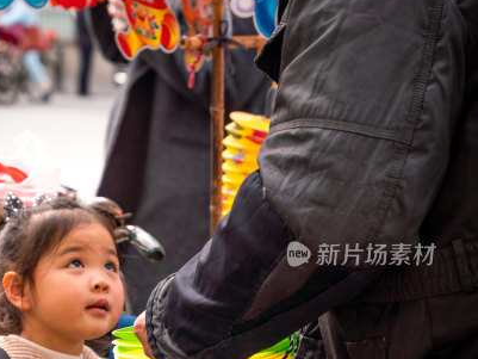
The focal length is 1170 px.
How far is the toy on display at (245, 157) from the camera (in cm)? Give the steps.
Edges: (252, 114), (221, 216)
Actual size ≈ 32.7 cm
Apparent size = √((252 - 221)² + (216 - 114)²) = 107 px
Depth = focal length × actual size / apparent size = 1170 × 32.7 / 107 = 357.6 cm
